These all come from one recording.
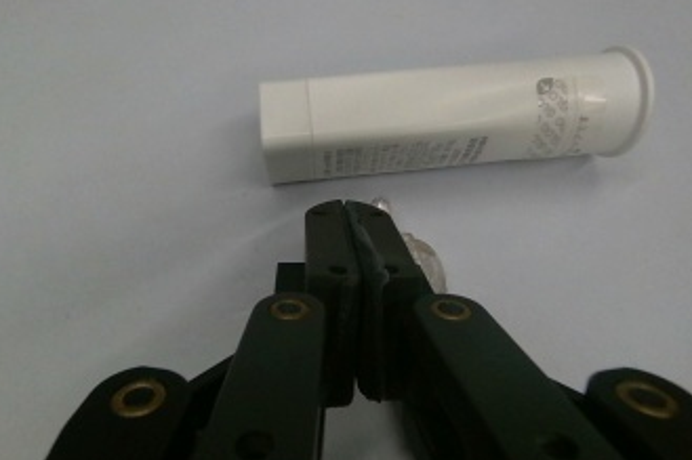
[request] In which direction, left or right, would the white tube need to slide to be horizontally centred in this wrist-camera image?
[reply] Left
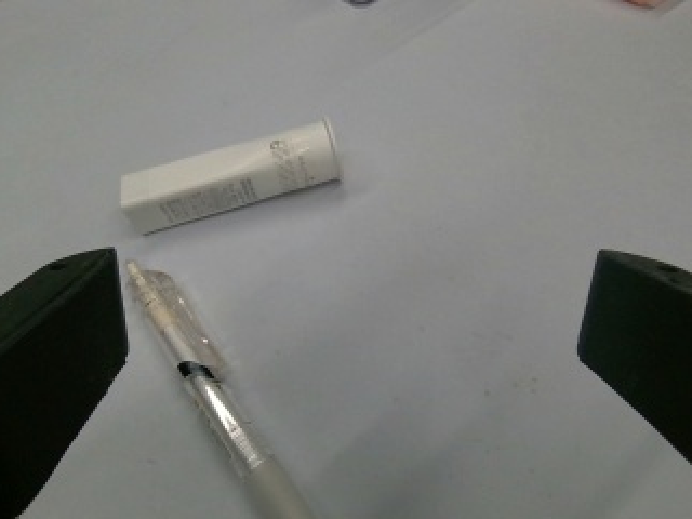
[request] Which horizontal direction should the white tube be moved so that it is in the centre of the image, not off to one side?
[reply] Right
